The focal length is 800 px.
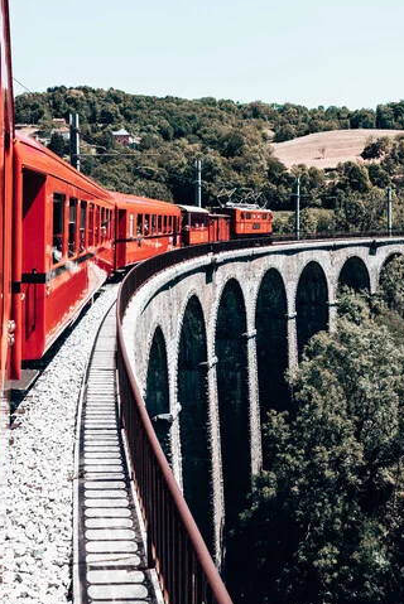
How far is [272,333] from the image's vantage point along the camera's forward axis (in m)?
36.8

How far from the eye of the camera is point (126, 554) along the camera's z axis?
583 cm

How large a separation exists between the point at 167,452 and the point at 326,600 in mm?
11998

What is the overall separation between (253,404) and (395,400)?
5.64 metres

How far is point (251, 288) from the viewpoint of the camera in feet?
98.8

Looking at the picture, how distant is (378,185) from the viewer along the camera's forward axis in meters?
76.8

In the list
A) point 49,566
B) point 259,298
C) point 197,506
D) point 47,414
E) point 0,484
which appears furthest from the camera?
point 259,298

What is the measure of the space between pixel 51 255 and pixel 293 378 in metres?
27.2

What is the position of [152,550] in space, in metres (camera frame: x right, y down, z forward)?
(-0.33, 1.66, 5.66)

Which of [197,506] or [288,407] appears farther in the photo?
[288,407]

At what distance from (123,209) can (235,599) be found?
655 inches

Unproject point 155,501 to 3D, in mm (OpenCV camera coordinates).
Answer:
(-288, 1252, 5303)

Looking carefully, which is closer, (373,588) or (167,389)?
(167,389)

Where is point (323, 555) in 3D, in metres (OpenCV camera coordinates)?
(4.15, 8.47, 28.13)

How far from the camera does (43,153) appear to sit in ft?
26.7

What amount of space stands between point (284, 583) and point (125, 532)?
2466cm

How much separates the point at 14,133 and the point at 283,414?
28.0 m

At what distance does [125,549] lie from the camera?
5.90m

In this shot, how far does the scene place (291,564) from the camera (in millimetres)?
29764

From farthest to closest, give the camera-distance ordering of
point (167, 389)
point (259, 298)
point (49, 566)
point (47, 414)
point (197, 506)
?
point (259, 298) > point (197, 506) > point (167, 389) > point (47, 414) > point (49, 566)

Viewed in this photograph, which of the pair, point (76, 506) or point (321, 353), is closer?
point (76, 506)

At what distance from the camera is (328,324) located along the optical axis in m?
41.4

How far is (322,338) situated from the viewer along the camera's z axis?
116 ft
